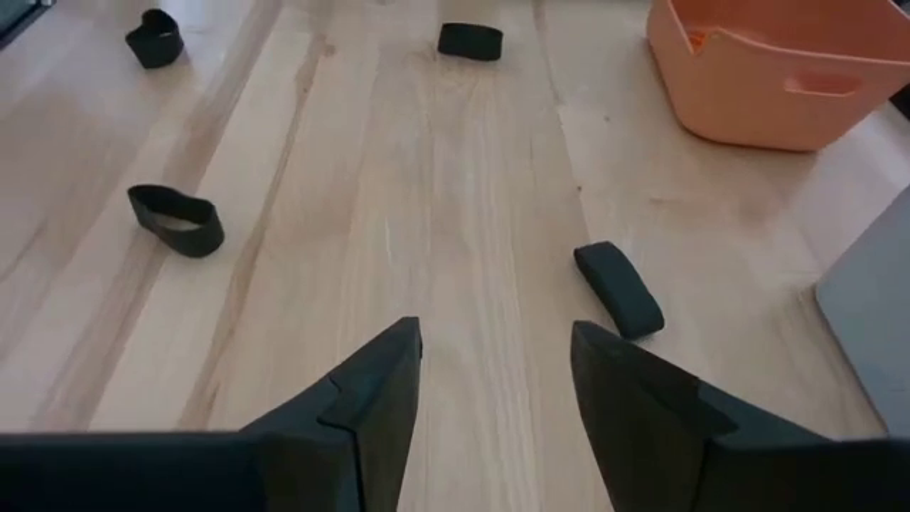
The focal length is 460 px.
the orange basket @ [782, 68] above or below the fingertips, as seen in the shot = above
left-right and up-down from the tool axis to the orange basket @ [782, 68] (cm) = 18.6 to the right and 6.6 up
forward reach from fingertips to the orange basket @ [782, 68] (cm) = 20.6
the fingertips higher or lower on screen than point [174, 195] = lower
